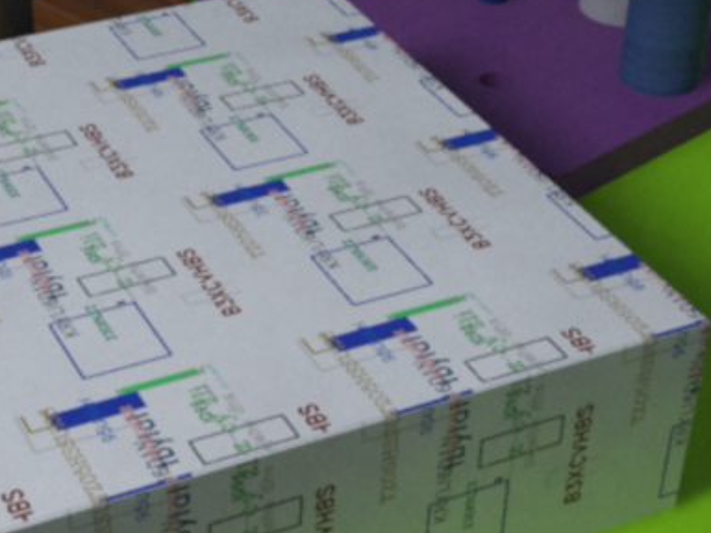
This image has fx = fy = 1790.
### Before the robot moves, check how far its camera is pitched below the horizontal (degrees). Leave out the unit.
34

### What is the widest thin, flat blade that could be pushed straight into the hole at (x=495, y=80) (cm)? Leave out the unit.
1.1

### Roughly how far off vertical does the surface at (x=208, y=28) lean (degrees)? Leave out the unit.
90

